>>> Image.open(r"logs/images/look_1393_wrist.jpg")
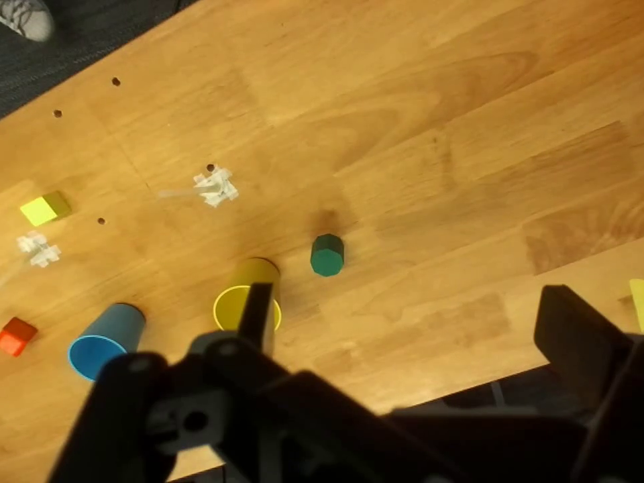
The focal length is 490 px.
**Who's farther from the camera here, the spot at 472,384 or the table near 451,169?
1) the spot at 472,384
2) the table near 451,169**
1)

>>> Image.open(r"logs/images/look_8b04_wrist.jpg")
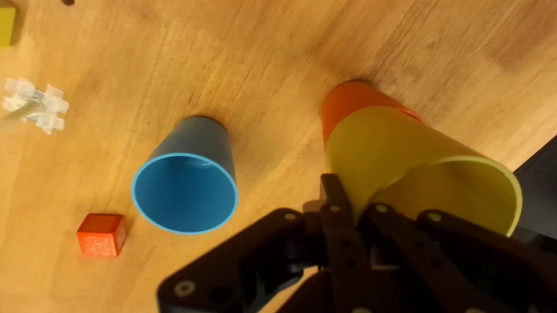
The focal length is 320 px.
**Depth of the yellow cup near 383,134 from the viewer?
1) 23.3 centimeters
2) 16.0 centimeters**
2)

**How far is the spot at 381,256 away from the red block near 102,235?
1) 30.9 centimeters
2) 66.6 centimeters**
1)

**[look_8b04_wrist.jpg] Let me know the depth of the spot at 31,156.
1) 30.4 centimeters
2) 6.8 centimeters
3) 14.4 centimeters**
1)

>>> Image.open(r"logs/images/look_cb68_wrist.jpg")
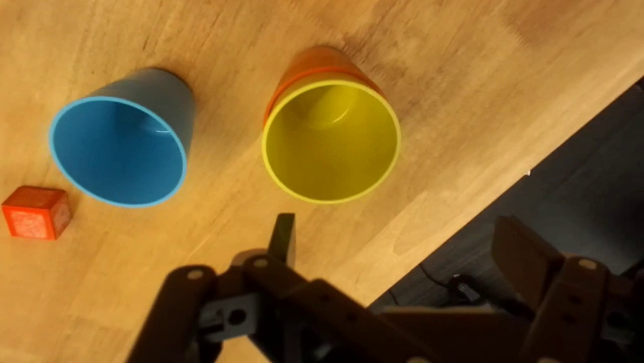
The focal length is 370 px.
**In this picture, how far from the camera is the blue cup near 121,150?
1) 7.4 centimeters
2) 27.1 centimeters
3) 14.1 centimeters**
2)

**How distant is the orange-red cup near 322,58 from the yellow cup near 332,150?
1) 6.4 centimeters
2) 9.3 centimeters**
1)

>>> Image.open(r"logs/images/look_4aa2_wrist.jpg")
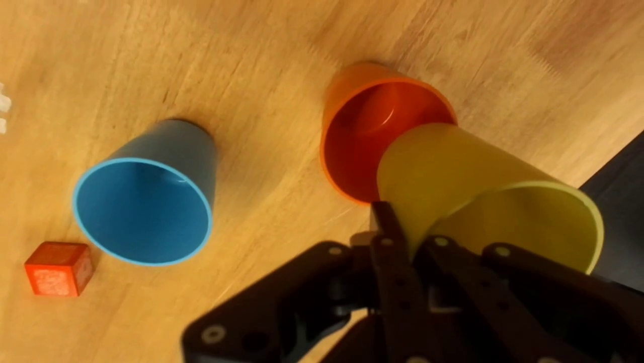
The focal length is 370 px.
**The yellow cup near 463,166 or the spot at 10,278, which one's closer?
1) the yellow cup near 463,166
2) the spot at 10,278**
1)

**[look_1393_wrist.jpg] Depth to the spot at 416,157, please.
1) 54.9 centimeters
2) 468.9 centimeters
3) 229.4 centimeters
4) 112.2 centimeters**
1)

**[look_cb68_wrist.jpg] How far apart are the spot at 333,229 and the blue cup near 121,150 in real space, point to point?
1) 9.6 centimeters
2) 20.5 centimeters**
2)

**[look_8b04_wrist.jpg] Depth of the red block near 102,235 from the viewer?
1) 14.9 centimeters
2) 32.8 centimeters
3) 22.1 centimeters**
2)

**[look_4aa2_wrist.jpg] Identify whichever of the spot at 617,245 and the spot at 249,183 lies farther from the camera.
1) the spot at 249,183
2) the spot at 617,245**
2)

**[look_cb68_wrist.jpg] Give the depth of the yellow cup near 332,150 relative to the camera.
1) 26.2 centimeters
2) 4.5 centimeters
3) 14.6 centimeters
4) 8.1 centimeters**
1)

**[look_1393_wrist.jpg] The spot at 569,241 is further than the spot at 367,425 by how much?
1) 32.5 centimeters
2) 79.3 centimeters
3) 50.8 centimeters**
3)

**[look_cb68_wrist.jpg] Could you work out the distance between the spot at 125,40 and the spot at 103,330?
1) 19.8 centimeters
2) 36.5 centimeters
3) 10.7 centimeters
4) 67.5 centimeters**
2)

